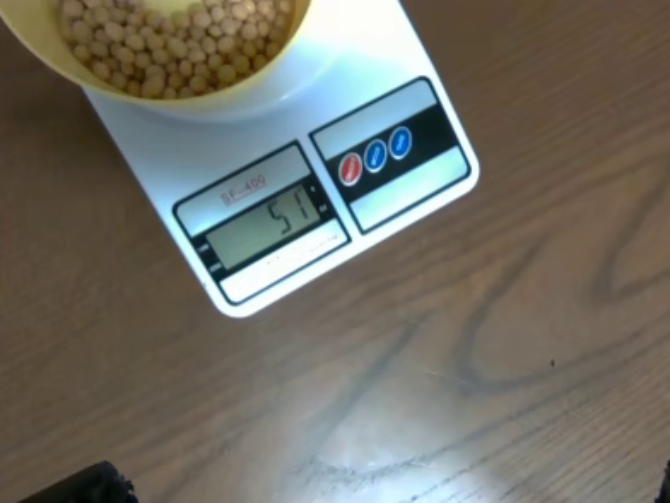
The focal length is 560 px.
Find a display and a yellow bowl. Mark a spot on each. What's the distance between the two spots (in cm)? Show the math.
Display: at (279, 219), depth ≈ 27.0 cm
Yellow bowl: at (28, 28), depth ≈ 20.0 cm
Gap across the image ≈ 9.6 cm
Depth gap = 27.0 - 20.0 = 7.0 cm
Straight-line distance = √(gap across the image² + depth gap²) = √(9.6² + 7.0²) = 11.9 cm
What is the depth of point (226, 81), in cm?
23.0
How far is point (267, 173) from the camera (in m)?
0.265
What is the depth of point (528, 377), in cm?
31.6
